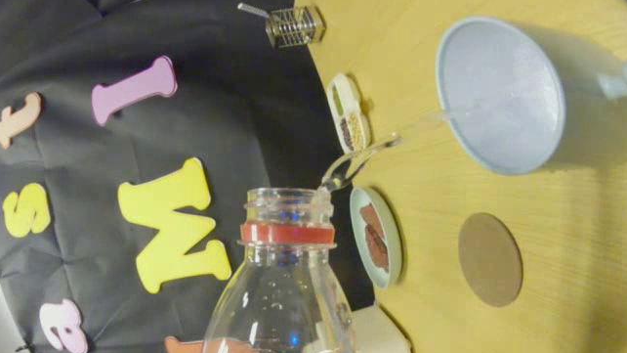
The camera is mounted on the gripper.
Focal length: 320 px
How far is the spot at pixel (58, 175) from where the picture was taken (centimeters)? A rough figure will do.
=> The spot at pixel (58, 175) sits 77 cm from the camera.
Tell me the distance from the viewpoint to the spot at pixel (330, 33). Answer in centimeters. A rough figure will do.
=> From the lens, the spot at pixel (330, 33) is about 58 cm away.
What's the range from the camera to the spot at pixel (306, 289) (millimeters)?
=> The spot at pixel (306, 289) has a depth from the camera of 91 mm.
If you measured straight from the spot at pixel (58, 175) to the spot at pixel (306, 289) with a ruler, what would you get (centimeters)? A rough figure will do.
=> The Euclidean distance from the spot at pixel (58, 175) to the spot at pixel (306, 289) measures 103 cm.
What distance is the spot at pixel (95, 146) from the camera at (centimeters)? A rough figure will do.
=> The z-distance from the camera to the spot at pixel (95, 146) is 78 cm.
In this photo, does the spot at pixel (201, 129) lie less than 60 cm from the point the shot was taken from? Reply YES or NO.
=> NO
